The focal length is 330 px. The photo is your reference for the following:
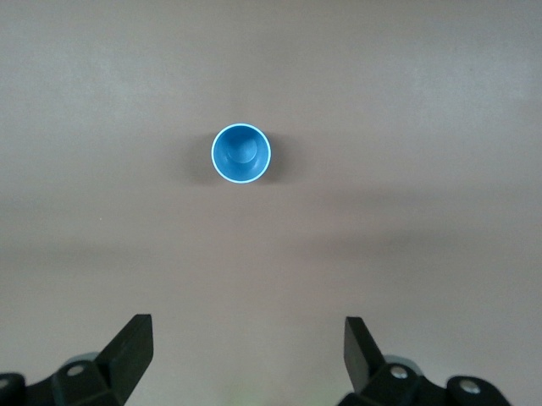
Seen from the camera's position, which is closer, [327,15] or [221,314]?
[327,15]

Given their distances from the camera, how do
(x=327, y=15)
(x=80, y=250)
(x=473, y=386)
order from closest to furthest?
(x=473, y=386), (x=327, y=15), (x=80, y=250)

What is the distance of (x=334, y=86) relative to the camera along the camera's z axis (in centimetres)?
52.0

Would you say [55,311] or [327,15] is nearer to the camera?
[327,15]

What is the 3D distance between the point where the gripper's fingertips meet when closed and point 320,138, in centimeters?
42.0

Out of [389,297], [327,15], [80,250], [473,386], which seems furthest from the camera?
[389,297]

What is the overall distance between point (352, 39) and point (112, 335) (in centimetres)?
66.0

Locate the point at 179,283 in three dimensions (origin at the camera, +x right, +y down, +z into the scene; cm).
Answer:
(-16.8, 14.2, 58.5)

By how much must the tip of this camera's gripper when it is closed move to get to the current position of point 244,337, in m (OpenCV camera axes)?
(-0.044, 0.193, 0.454)

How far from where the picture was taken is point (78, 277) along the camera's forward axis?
1.874ft

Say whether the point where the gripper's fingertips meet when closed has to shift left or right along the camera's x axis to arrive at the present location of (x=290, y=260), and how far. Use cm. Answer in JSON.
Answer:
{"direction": "right", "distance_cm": 4.2}

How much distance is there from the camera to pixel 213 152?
444 mm

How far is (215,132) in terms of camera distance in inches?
20.77

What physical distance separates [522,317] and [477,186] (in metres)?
0.294

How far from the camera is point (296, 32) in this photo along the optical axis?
49.9 centimetres

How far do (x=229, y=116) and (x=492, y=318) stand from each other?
629mm

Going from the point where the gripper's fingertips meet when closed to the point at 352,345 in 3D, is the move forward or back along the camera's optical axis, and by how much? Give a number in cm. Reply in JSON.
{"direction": "back", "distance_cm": 3.2}

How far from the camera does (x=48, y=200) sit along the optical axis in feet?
1.762

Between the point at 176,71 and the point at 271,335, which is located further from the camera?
the point at 271,335

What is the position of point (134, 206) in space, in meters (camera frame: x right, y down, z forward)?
(-0.233, 0.004, 0.548)

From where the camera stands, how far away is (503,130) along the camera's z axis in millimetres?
551

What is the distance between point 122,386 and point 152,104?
47.1 centimetres

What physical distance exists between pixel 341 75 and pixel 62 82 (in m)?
0.432

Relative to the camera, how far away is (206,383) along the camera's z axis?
0.637m

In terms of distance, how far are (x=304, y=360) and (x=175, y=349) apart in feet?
0.814

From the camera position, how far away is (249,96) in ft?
1.697

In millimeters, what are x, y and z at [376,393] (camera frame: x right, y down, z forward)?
(30, 54, 93)
